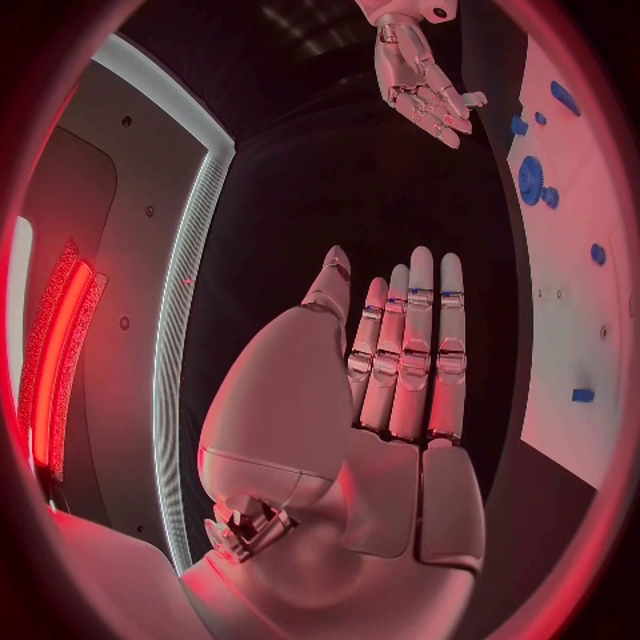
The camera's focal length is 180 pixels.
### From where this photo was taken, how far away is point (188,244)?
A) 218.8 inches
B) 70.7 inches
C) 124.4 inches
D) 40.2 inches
D) 40.2 inches

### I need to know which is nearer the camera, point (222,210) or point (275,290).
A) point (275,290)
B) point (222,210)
A) point (275,290)

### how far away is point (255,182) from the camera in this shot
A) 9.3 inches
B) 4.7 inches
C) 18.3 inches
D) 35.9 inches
D) 35.9 inches

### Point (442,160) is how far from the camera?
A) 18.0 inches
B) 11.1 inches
A) 18.0 inches

